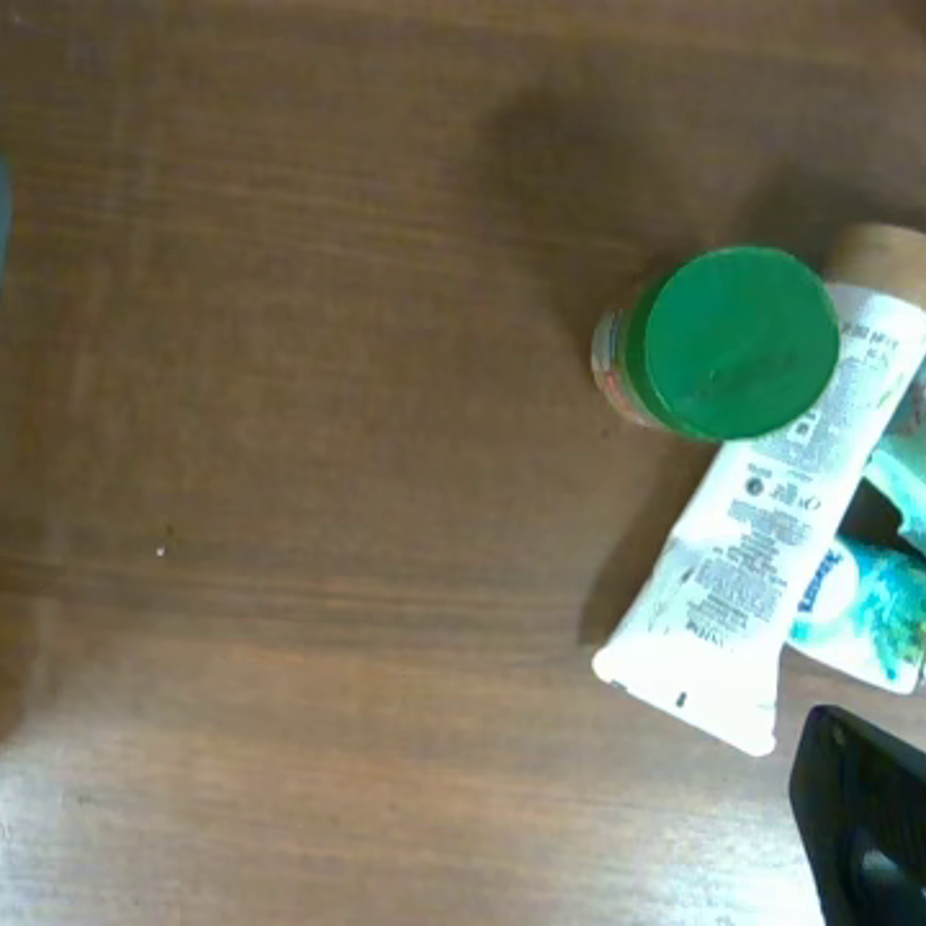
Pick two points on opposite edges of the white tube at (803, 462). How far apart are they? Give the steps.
True size ≈ 21.7 cm
Edges: (676, 717), (917, 236)
Size in the image = sqrt((917 - 676)^2 + (717 - 236)^2) = 538 px
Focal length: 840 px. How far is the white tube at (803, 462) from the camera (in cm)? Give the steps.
Distance = focal length * true size / size in the image = 840 * 21.7 / 538 = 33.9 cm
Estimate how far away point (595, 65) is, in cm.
35.5
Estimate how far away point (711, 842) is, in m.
0.386
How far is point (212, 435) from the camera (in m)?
0.374
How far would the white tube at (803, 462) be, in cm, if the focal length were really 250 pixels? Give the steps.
Distance = focal length * true size / size in the image = 250 * 21.7 / 538 = 10.1 cm
